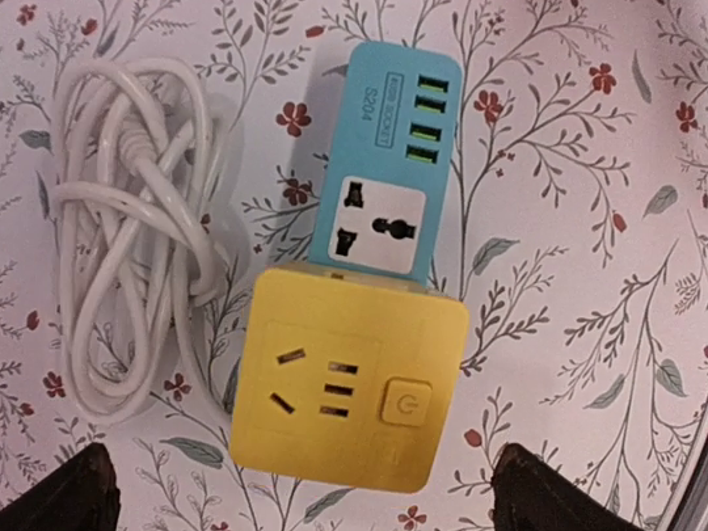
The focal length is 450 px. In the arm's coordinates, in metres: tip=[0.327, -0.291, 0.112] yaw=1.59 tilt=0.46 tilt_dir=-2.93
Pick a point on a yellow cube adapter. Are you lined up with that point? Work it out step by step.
Yellow cube adapter: pixel (346, 379)
Going straight down, the gripper lands at: (312, 439)
Offset right in the picture ≈ 0.008 m
Offset up in the picture ≈ 0.018 m
Picture right, in the arm's axes = (cos(yaw), sin(yaw)) = (cos(1.59), sin(1.59)) = (-0.019, 1.000)
Picture up, in the arm's axes = (-sin(yaw), cos(yaw)) = (-1.000, -0.019)
Move = offset right × picture right + offset up × picture up = 0.008 × (-0.019, 1.000) + 0.018 × (-1.000, -0.019) = (-0.018, 0.008) m
Target = tip + move = (0.327, -0.291) + (-0.018, 0.008) = (0.309, -0.283) m
Distance to move = √((-0.018)² + 0.008²) = 0.01970 m
Lined up (within 0.02 m)? 0.01970 < 0.02, so yes
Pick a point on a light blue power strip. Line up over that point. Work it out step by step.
Light blue power strip: pixel (392, 163)
Going straight down, the gripper lands at: (312, 439)
Offset right in the picture ≈ 0.027 m
Offset up in the picture ≈ 0.088 m
Picture right, in the arm's axes = (cos(yaw), sin(yaw)) = (cos(1.59), sin(1.59)) = (-0.019, 1.000)
Picture up, in the arm's axes = (-sin(yaw), cos(yaw)) = (-1.000, -0.019)
Move = offset right × picture right + offset up × picture up = 0.027 × (-0.019, 1.000) + 0.088 × (-1.000, -0.019) = (-0.089, 0.025) m
Target = tip + move = (0.327, -0.291) + (-0.089, 0.025) = (0.238, -0.266) m
Distance to move = √((-0.089)² + 0.025²) = 0.092 m
Lined up to begin with (within 0.02 m)? 0.092 ≥ 0.02, so no
